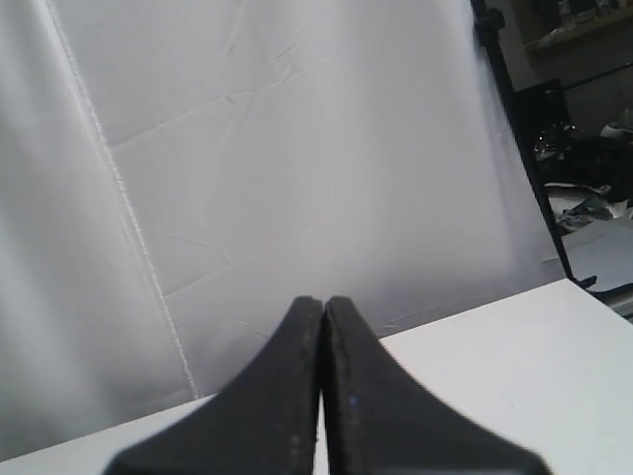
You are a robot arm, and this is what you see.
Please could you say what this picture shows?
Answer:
It shows a dark gripper over an empty-looking white surface, with a pale hanging sheet behind it and a black post with some clutter to the right.
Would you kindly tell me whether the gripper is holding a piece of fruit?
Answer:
No, the gripper is not holding any fruit.
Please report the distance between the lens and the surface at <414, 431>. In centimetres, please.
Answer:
6.4 centimetres
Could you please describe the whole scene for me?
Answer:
A plain white surface sits in front of a pale grey-white sheet that hangs as a backdrop. Dark gripper fingers reach in from the bottom edge, and a black upright post stands on the right. Beyond the post is a dim, cluttered area that is hard to make out.
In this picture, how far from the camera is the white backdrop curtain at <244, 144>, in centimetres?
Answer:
78.2 centimetres
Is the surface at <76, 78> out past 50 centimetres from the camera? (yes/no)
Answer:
Yes
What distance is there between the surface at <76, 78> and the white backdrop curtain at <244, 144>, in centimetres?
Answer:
26.8 centimetres
